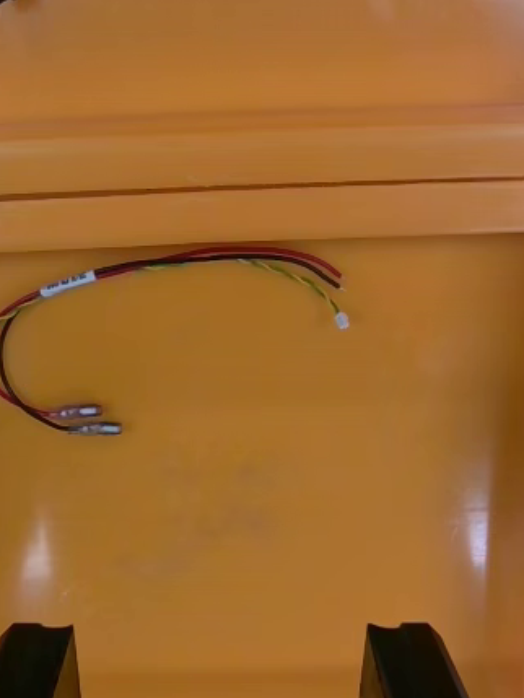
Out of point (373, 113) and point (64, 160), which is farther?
point (373, 113)

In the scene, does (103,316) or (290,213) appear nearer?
(290,213)

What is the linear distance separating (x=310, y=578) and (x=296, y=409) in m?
0.089

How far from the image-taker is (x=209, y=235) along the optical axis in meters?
0.187

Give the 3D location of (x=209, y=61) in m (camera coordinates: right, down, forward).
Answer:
(-0.019, -0.104, 0.229)

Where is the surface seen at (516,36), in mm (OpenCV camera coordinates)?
(91, -113, 232)

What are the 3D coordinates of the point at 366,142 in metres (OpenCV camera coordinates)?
(0.029, -0.058, 0.181)

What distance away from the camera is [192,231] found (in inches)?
7.35

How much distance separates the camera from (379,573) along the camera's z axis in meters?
0.312

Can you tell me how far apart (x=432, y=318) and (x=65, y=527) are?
0.189 meters

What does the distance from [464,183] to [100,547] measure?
225 millimetres

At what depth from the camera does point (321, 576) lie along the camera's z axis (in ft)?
1.019

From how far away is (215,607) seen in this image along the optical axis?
1.031ft

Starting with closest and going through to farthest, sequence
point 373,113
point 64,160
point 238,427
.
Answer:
point 64,160 → point 373,113 → point 238,427

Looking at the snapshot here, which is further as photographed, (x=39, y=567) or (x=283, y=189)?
(x=39, y=567)

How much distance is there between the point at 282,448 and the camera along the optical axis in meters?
0.285

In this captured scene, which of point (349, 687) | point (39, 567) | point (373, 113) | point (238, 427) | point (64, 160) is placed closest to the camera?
point (64, 160)

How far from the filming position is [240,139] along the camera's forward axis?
0.586 feet

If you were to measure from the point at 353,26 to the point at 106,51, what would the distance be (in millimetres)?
89

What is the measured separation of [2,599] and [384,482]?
0.192 metres

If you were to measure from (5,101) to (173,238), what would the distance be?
100 millimetres

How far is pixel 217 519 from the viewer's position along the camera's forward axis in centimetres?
29.7

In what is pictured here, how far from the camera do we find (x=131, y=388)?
272mm
